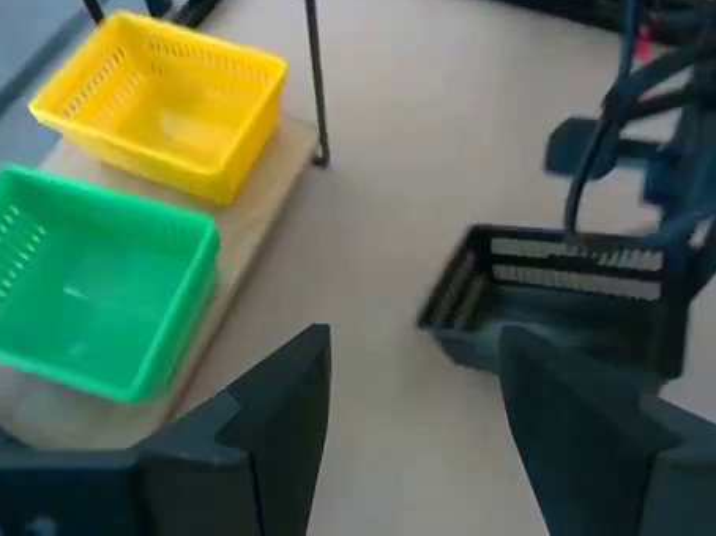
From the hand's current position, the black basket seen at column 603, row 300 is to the right.
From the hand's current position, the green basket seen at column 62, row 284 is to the left.
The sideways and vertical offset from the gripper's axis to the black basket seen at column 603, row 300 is 159 mm right and 101 mm down.
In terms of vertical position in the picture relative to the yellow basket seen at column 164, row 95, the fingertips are further down.
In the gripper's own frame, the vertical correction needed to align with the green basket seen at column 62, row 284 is 86 mm down.
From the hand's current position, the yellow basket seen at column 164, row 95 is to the left.
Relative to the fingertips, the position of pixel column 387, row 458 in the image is lower.
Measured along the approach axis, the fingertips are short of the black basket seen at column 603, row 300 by 242 mm.
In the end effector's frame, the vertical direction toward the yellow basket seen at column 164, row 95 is up.
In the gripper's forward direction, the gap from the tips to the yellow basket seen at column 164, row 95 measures 358 mm.
